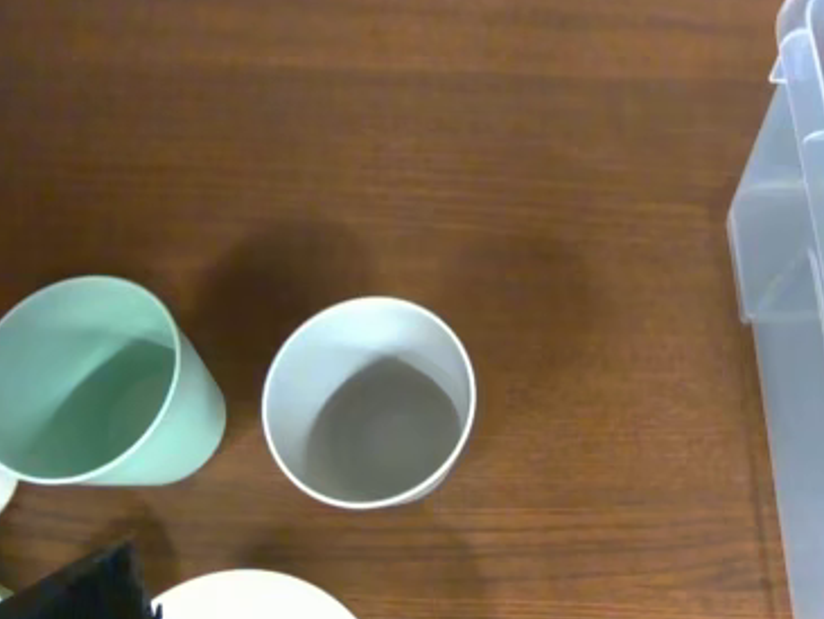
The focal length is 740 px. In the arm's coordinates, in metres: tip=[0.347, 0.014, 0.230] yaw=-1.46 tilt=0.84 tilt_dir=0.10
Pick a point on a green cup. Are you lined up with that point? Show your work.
Green cup: at (95, 400)
Spot straight below the gripper: (501, 606)
Offset right in the image ≈ -0.183 m
Offset up in the image ≈ 0.085 m
Image right, in the arm's axes = (cos(yaw), sin(yaw)) = (cos(-1.46), sin(-1.46)) = (0.111, -0.994)
Image up, in the arm's axes = (-sin(yaw), cos(yaw)) = (0.994, 0.111)
Move = offset right * image right + offset up * image up = -0.183 * (0.111, -0.994) + 0.085 * (0.994, 0.111) = (0.064, 0.191) m
Target = tip + move = (0.347, 0.014) + (0.064, 0.191) = (0.411, 0.205) m
Distance to move = sqrt(0.064^2 + 0.191^2) = 0.201 m
Lined up (within 0.02 m)? 0.201 >= 0.02, so no
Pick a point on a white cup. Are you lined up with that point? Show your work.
White cup: at (366, 405)
Spot straight below the gripper: (501, 606)
Offset right in the image ≈ -0.065 m
Offset up in the image ≈ 0.089 m
Image right, in the arm's axes = (cos(yaw), sin(yaw)) = (cos(-1.46), sin(-1.46)) = (0.111, -0.994)
Image up, in the arm's axes = (-sin(yaw), cos(yaw)) = (0.994, 0.111)
Move = offset right * image right + offset up * image up = -0.065 * (0.111, -0.994) + 0.089 * (0.994, 0.111) = (0.081, 0.074) m
Target = tip + move = (0.347, 0.014) + (0.081, 0.074) = (0.428, 0.088) m
Distance to move = sqrt(0.081^2 + 0.074^2) = 0.110 m
Lined up (within 0.02 m)? 0.110 >= 0.02, so no
